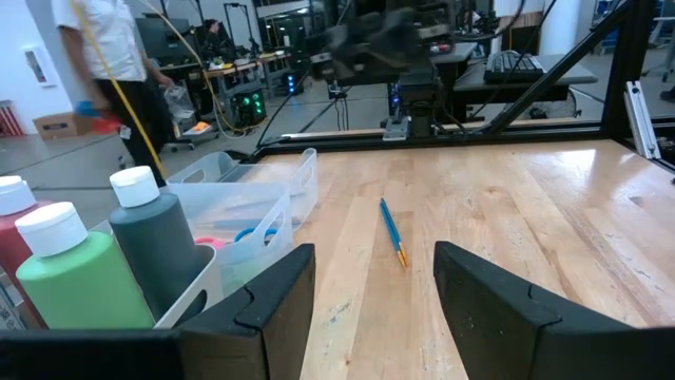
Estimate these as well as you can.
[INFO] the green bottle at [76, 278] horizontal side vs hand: Left
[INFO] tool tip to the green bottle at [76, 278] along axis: 6.7cm
